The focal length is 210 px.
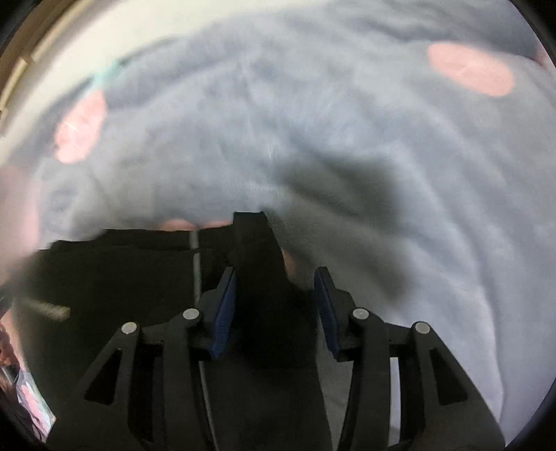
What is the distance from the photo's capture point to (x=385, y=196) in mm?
149

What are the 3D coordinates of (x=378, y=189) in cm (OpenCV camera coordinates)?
(8.1, -2.6, 15.2)

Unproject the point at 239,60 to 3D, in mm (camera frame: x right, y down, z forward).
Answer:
(-48, -214, 219)

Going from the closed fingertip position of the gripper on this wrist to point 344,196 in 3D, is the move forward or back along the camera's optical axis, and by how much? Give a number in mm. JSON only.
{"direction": "forward", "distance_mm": 30}

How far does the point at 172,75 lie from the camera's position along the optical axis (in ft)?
0.78

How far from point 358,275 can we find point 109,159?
0.35m

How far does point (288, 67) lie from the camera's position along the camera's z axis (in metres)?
0.20

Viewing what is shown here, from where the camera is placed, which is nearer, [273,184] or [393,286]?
[393,286]

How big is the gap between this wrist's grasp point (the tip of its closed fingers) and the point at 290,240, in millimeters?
39

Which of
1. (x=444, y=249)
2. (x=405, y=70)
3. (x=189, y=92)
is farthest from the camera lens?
(x=189, y=92)

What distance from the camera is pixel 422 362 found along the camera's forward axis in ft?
0.16

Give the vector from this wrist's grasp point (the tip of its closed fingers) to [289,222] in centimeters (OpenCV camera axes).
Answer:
(1.0, -3.6, 3.4)

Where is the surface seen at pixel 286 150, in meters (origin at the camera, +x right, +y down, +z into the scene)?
(0.010, -0.063, 0.179)

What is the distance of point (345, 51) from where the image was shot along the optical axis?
192 millimetres

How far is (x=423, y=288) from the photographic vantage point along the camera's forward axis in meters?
0.13

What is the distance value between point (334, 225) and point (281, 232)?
0.04m

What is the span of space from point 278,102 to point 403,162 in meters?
0.14

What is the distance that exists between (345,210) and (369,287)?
0.200 feet

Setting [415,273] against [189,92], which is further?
[189,92]

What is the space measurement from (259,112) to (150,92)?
209 mm

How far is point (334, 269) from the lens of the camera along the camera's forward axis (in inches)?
5.78

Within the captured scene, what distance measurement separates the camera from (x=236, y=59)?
220mm

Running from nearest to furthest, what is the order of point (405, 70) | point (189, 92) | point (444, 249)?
point (444, 249)
point (405, 70)
point (189, 92)

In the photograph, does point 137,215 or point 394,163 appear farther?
point 137,215

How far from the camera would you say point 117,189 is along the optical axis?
216 mm

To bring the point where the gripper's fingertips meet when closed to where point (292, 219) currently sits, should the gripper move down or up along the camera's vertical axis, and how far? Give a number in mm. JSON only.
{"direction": "up", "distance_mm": 38}

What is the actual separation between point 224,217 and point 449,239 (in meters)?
0.19
